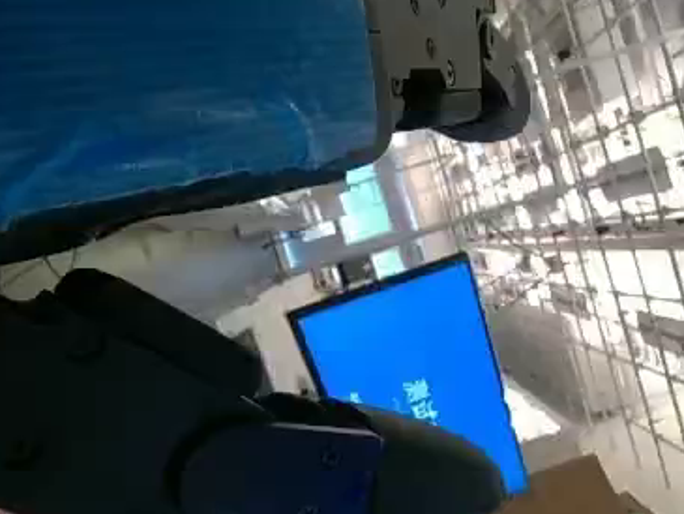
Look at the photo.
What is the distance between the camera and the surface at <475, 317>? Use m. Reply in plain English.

Along the camera's viewing axis, the surface at <475, 317> is 1.445 meters out.

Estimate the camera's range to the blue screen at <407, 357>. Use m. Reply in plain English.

From the viewpoint of this photo, the blue screen at <407, 357> is 1.441 meters away.

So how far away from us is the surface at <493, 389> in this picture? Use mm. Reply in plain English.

From where the picture was taken, the surface at <493, 389> is about 1488 millimeters away.

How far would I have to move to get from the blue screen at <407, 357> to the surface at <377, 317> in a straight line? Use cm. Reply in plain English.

A string stretched from the blue screen at <407, 357> to the surface at <377, 317> would measure 10.4 centimeters.

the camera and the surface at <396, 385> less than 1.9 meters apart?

yes

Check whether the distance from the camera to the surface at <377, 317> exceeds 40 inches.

yes

